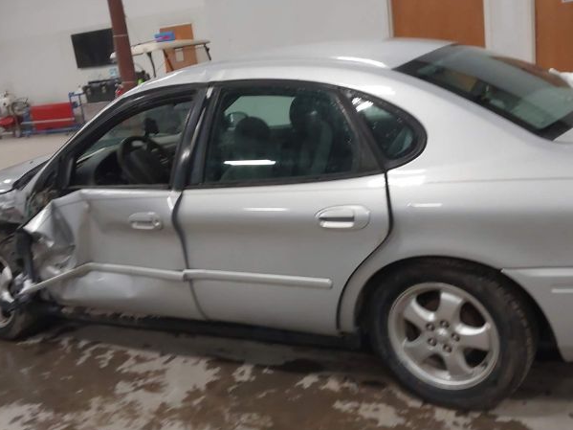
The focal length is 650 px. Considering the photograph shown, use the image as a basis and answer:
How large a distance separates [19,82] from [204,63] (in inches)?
614

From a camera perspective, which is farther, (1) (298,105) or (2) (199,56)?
(2) (199,56)

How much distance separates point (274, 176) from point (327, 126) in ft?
1.05

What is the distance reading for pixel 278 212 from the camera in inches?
107

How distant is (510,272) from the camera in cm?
234

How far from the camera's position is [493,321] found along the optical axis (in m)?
2.46

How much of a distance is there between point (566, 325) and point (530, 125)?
0.76m

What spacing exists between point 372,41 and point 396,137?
89 centimetres

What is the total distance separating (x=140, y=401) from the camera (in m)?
3.17

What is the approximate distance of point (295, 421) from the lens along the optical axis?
283 cm

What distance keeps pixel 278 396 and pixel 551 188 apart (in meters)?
1.58

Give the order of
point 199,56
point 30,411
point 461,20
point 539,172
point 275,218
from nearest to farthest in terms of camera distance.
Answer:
point 539,172 < point 275,218 < point 30,411 < point 461,20 < point 199,56

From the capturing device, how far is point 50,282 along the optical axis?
3.54 m

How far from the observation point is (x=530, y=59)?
6182mm

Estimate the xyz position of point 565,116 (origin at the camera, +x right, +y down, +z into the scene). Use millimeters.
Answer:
(1149, -405, 2621)

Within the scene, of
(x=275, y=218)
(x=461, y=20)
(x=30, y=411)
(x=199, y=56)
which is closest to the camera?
(x=275, y=218)

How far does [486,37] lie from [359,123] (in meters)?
4.27

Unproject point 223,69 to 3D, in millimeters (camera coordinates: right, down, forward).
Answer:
(-297, -685, 3043)

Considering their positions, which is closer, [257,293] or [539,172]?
[539,172]

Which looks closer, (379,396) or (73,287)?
(379,396)

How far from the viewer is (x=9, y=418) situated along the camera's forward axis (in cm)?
319

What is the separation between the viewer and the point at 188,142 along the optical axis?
3.01 m

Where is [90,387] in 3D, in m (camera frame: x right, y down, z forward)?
(-1.02, 0.89, 3.39)
